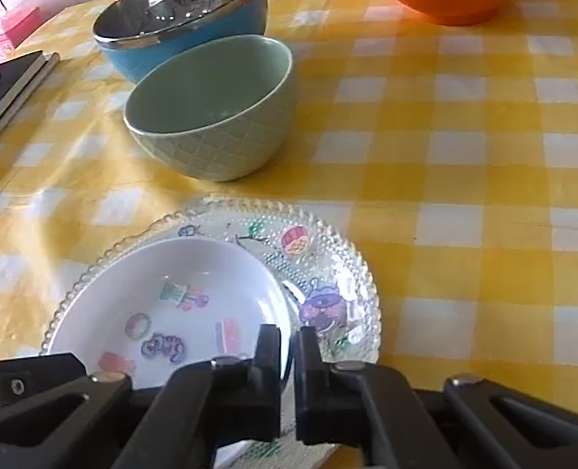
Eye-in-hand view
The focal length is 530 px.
Q: If I'm looking through this camera, how far away is the point at (345, 229)?
A: 25.0 cm.
Q: If I'm looking through this camera, how far away is the point at (352, 25)?
A: 38.5 cm.
Q: If I'm looking through this camera, how far away is the point at (58, 205)?
A: 31.8 cm.
Q: If I'm looking through this camera, how far away is the point at (469, 317)?
A: 20.3 cm.
